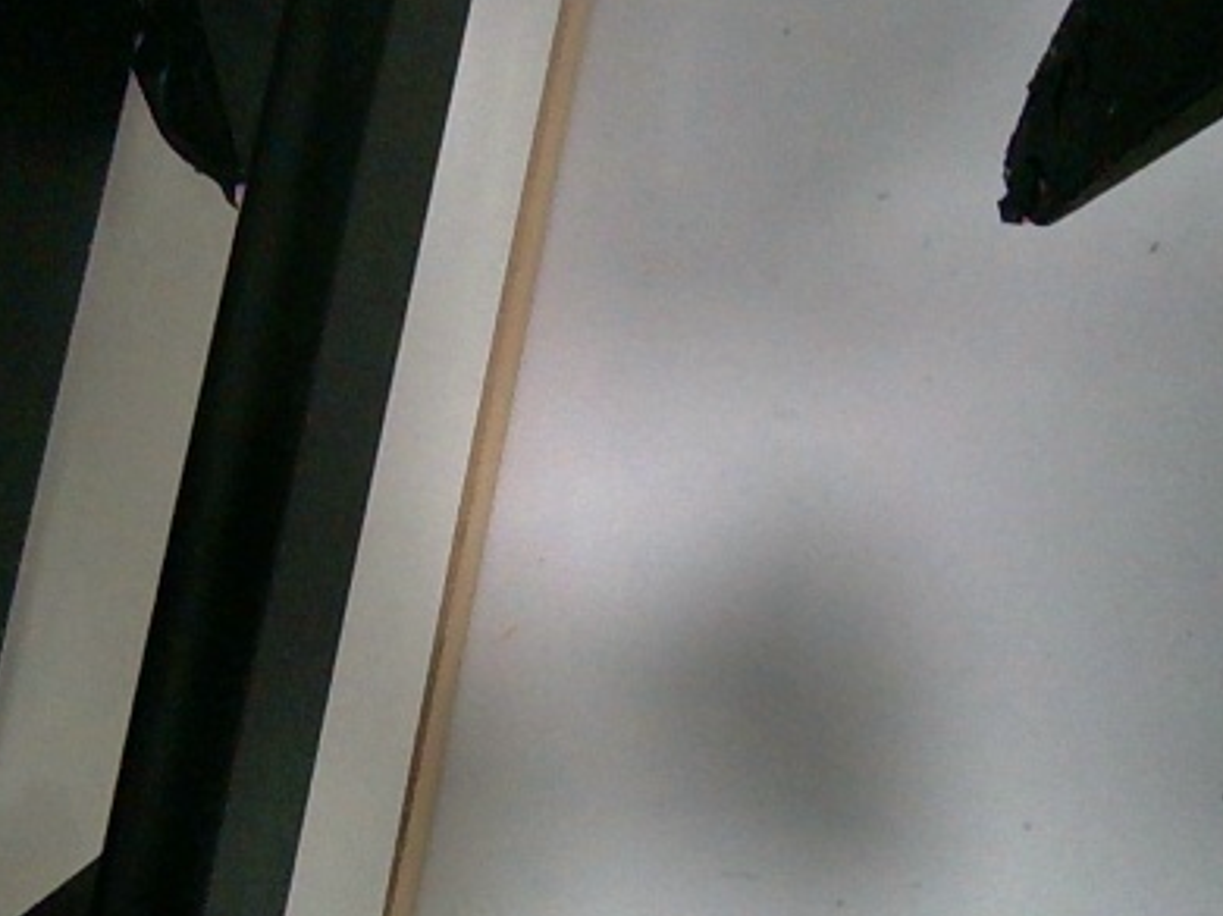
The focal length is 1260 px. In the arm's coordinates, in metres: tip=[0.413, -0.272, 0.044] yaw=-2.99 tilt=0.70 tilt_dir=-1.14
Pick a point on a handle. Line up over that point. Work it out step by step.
Handle: at (293, 519)
Spot straight below the gripper: (820, 751)
Error right in the picture ≈ -0.019 m
Error up in the picture ≈ 0.016 m
Picture right, in the arm's axes = (cos(yaw), sin(yaw)) = (cos(-2.99), sin(-2.99)) = (-0.989, -0.151)
Picture up, in the arm's axes = (-sin(yaw), cos(yaw)) = (0.151, -0.989)
Move = error right × picture right + error up × picture up = -0.019 × (-0.989, -0.151) + 0.016 × (0.151, -0.989) = (0.021, -0.013) m
Target = tip + move = (0.413, -0.272) + (0.021, -0.013) = (0.434, -0.285) m
Distance to move = √(0.021² + (-0.013)²) = 0.025 m
Lined up to begin with (within 0.02 m)? 0.025 ≥ 0.02, so no
